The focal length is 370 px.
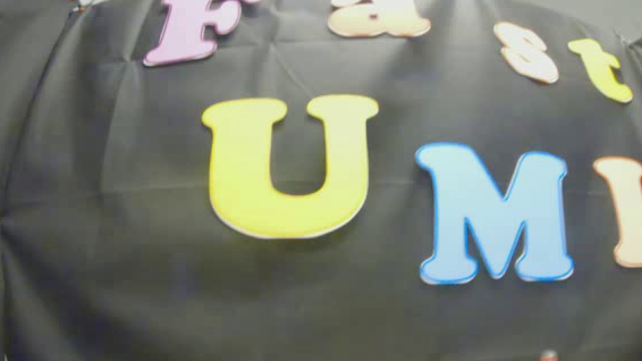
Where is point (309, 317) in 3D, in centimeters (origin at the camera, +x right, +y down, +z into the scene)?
(-1.9, 26.8, 58.7)

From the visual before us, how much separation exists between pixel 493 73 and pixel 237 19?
25.23 inches

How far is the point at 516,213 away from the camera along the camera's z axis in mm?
664

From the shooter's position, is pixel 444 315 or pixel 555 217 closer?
pixel 444 315

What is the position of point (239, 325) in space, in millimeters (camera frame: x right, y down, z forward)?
(-144, 285, 576)

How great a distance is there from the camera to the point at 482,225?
654mm

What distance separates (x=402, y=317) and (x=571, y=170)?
562 millimetres

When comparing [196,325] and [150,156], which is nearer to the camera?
[196,325]

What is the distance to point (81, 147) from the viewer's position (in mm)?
683

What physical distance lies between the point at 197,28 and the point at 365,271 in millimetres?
781

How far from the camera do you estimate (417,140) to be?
713 millimetres

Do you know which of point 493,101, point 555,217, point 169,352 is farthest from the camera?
point 493,101

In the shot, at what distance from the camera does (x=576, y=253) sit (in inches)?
25.20

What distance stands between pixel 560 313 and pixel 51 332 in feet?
3.590

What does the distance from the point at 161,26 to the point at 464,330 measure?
1.082 meters

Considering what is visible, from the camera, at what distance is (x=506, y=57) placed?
0.837 metres

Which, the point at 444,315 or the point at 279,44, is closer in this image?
the point at 444,315

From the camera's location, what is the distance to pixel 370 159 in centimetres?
69.1

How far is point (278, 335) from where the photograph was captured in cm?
57.5

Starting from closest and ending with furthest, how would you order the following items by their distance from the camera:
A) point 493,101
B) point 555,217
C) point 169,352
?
point 169,352, point 555,217, point 493,101

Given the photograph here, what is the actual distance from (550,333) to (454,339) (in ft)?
0.771

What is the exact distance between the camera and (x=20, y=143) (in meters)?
0.684

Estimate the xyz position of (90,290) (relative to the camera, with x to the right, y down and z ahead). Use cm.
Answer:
(-45.6, 21.6, 57.7)
